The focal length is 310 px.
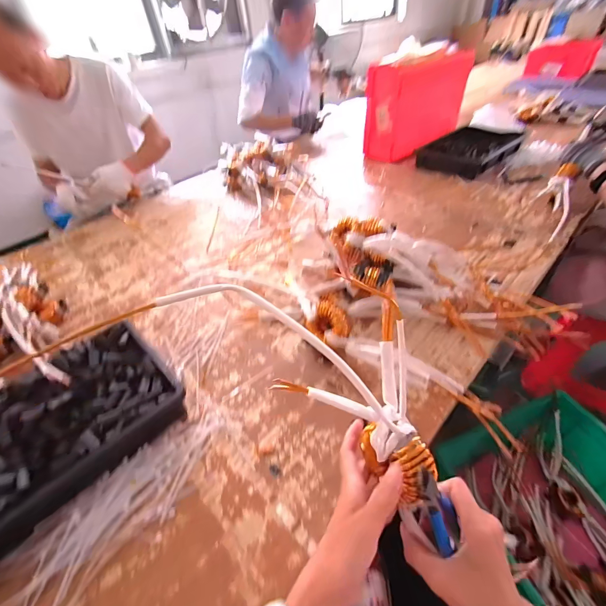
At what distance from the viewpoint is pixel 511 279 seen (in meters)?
0.647

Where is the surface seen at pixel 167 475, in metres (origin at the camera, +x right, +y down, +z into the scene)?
(-0.184, 0.235, 0.426)

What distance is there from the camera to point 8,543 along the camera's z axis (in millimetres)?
372

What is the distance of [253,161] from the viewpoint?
109.3cm

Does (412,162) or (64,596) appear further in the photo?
(412,162)

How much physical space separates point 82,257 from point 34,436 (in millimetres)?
610

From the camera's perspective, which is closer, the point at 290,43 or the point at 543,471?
the point at 543,471

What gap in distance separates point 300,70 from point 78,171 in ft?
3.302

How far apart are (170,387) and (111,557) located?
20.3 cm

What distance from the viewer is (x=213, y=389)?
0.527m

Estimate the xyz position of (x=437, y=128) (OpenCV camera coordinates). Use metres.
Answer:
(0.504, -0.652, 1.170)

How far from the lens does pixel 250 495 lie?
15.81 inches

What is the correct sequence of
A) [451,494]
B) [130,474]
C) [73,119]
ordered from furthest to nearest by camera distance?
[73,119], [130,474], [451,494]

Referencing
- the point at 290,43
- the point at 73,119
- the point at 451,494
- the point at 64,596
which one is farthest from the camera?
the point at 290,43

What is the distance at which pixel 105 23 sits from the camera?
1.989 meters

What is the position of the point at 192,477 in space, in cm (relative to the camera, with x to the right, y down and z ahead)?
(-14.9, 23.7, 42.4)

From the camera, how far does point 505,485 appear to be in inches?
31.65

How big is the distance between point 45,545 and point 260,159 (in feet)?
3.590

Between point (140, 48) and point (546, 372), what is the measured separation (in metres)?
3.002

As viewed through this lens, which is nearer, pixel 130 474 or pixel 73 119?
pixel 130 474

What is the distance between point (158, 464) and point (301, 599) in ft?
0.915

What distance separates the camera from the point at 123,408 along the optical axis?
1.524 feet

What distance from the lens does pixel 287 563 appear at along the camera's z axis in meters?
0.347
